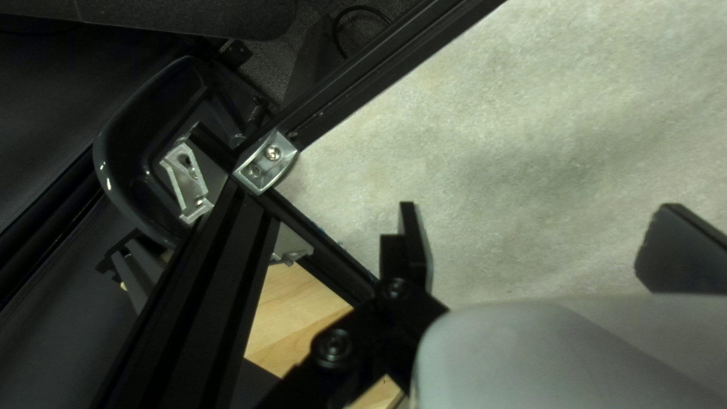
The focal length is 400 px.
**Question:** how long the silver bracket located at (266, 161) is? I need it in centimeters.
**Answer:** 3.4 centimeters

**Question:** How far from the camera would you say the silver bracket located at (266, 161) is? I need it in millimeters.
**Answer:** 226 millimeters

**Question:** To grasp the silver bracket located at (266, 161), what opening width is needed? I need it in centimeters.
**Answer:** 2.3 centimeters

